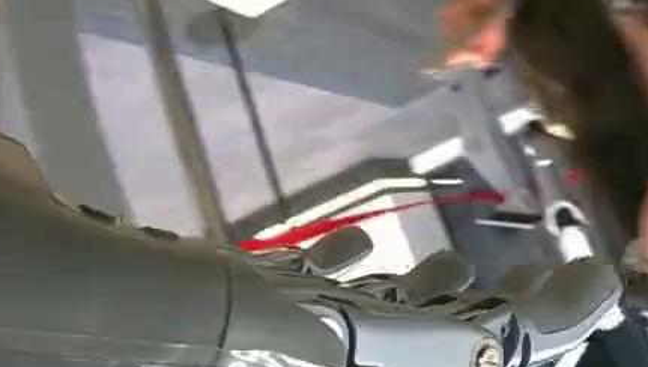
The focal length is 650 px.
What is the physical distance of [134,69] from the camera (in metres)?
2.552

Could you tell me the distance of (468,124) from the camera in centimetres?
383.1

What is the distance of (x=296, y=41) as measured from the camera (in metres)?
2.768

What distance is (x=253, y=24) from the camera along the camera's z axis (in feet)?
8.190

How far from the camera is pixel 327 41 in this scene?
9.427ft

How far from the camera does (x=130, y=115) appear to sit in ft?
9.347

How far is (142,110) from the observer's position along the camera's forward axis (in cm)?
285.0

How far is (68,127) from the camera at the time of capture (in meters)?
1.352

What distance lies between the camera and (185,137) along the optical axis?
1651 mm
